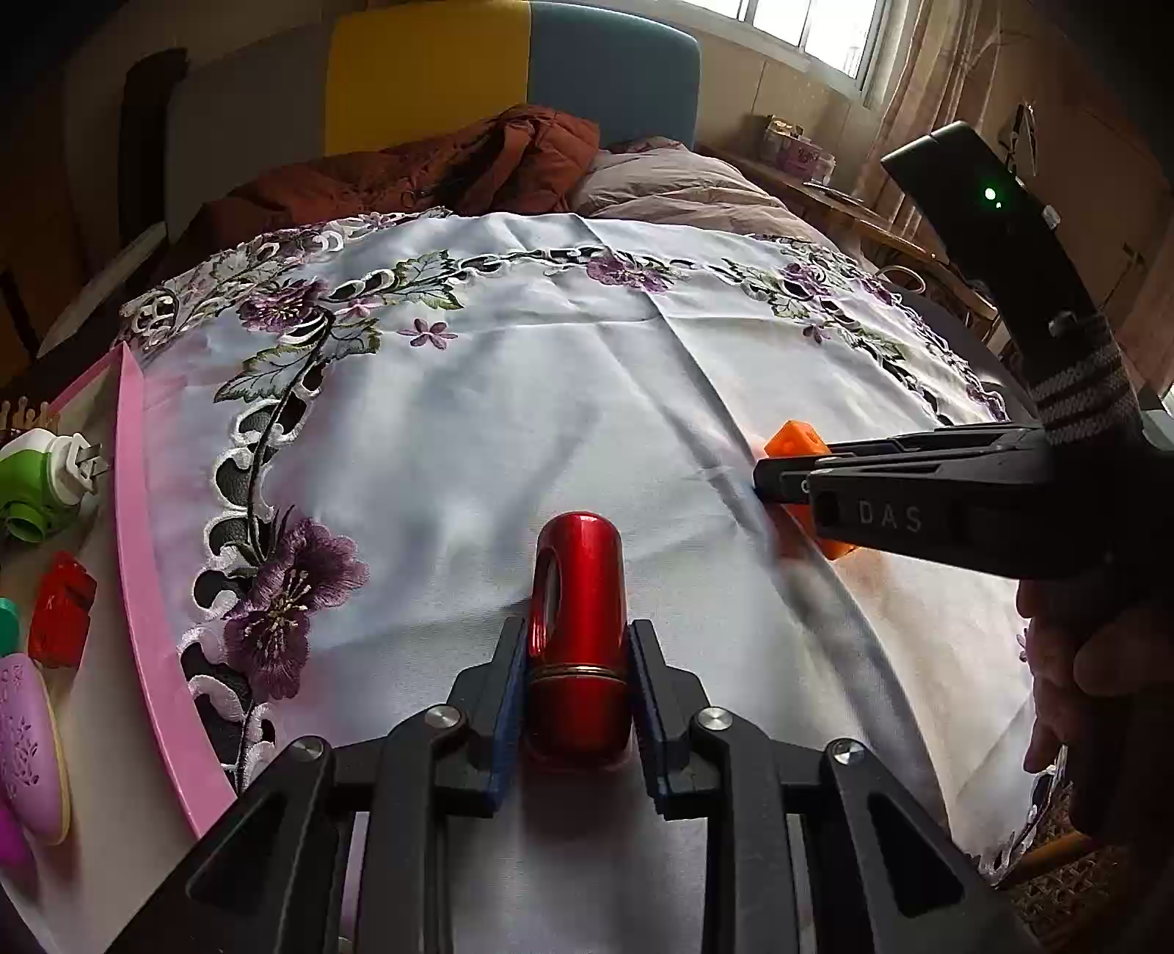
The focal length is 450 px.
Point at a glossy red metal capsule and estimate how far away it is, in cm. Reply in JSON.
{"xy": [580, 580], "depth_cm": 11.5}
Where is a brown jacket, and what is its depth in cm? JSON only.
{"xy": [470, 169], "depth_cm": 47.2}
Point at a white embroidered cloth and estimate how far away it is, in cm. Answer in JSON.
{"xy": [514, 382], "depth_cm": 19.2}
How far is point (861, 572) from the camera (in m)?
0.159
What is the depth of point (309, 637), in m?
0.111
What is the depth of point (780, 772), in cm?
6.4
